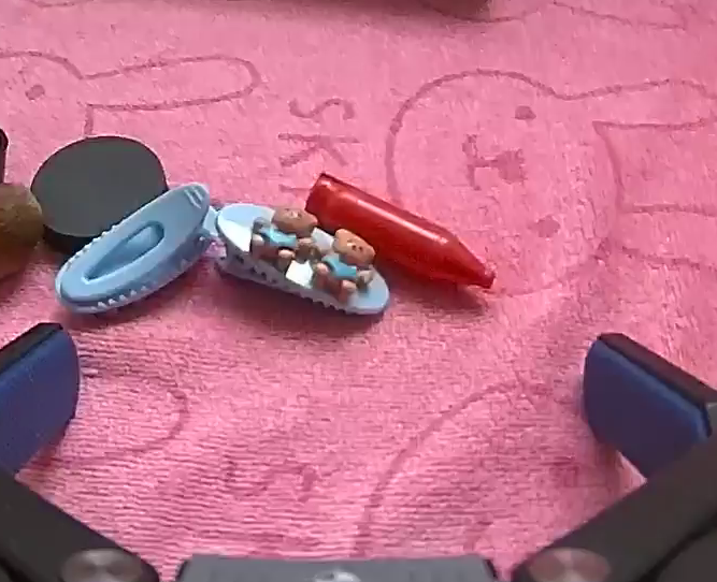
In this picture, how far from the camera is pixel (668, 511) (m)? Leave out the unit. 0.068
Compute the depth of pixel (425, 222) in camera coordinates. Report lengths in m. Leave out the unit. 0.174
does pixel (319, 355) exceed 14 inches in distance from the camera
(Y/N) N
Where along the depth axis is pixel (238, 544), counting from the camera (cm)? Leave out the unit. 14.0
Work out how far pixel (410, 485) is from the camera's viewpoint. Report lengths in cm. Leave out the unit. 14.9
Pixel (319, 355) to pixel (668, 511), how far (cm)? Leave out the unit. 10.4
